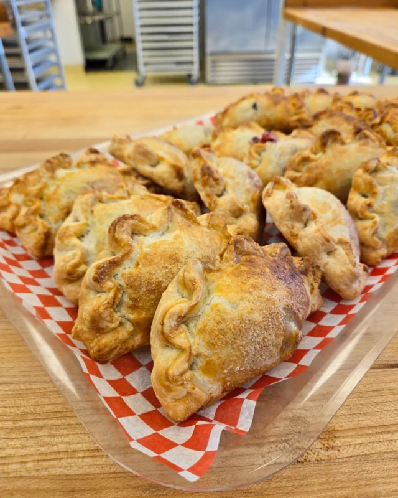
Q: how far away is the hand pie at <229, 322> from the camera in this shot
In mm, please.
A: Around 325 mm.
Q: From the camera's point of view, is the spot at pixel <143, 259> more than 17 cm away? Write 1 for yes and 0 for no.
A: 1
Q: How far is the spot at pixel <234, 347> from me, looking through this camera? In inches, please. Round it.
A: The spot at pixel <234, 347> sits about 13 in away.
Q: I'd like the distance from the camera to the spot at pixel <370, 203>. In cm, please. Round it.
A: Roughly 43 cm from the viewpoint.
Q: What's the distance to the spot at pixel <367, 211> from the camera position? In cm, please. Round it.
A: 43 cm.
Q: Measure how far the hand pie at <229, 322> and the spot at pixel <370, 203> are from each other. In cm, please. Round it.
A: Close to 18 cm.
